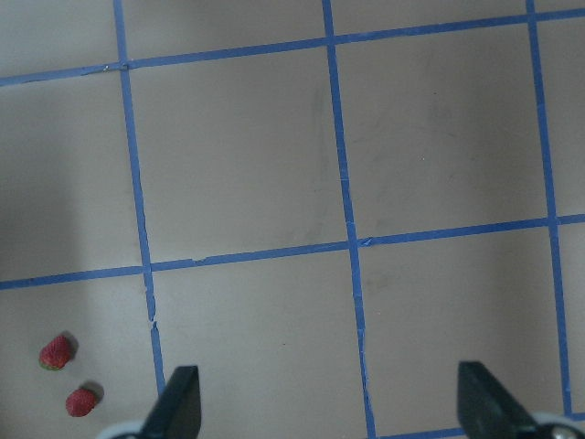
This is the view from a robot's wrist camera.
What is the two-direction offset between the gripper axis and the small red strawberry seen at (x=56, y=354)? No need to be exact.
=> 11 inches to the left, then 5 inches down.
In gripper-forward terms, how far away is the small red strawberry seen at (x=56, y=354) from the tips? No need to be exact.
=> 12 inches.
